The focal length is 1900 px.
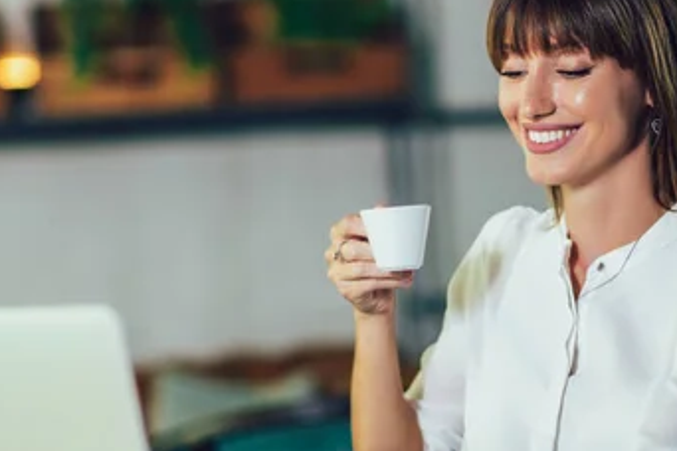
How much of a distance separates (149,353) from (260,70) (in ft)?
2.52

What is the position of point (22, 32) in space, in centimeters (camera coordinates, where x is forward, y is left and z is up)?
(454, 75, 46)

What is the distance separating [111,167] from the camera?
464 cm

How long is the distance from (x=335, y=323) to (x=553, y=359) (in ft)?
9.33

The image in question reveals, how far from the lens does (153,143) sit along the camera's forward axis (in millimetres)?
4632

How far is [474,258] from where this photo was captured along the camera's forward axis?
6.64 feet

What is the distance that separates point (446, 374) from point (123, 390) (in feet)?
2.48

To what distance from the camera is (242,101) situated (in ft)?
14.2

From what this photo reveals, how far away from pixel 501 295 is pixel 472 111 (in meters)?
2.76

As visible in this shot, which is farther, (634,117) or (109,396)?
(634,117)

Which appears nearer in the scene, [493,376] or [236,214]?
[493,376]

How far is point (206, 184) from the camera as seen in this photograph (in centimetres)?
466

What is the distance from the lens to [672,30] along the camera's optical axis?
5.80ft

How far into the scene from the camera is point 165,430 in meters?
3.91

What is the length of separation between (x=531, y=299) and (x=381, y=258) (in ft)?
1.06

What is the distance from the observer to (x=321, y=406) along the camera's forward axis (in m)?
2.35

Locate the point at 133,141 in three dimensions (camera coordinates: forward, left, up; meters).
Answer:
(4.63, 0.50, 0.20)

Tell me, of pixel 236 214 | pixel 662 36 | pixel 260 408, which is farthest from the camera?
pixel 236 214

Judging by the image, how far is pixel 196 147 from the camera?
466cm

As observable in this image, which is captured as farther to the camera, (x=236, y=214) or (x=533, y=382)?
(x=236, y=214)

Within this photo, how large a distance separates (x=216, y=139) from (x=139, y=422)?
134 inches

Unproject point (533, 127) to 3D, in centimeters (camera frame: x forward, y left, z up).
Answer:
(181, -19, 9)

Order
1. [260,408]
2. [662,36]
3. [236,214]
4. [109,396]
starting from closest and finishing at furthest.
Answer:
[109,396]
[662,36]
[260,408]
[236,214]
